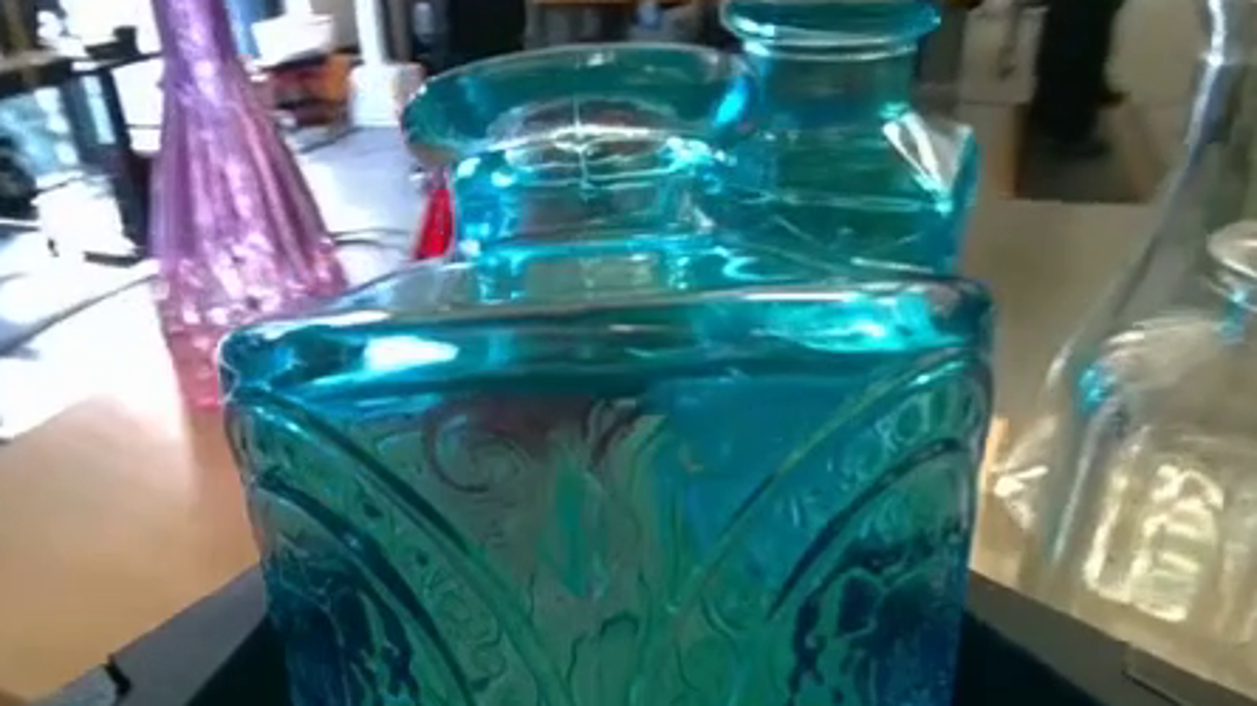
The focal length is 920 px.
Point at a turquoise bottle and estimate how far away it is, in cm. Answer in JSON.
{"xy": [605, 444], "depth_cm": 6.4}
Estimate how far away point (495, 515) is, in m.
0.067
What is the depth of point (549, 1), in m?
2.900
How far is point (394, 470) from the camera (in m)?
0.068
